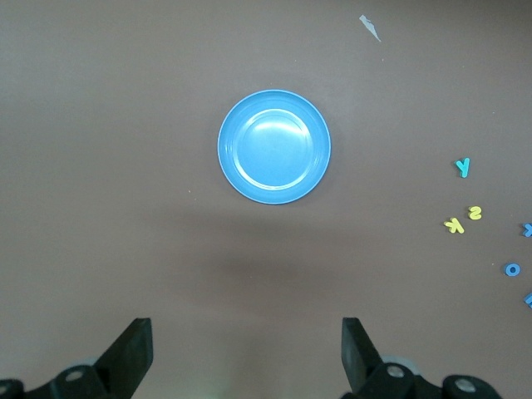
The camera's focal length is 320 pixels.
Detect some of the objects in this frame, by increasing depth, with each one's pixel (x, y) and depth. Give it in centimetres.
- blue letter: [463, 165]; 56.7 cm
- blue plate: [274, 145]; 57.3 cm
- yellow letter: [475, 214]; 58.4 cm
- yellow letter: [454, 225]; 59.0 cm
- blue letter: [510, 269]; 59.9 cm

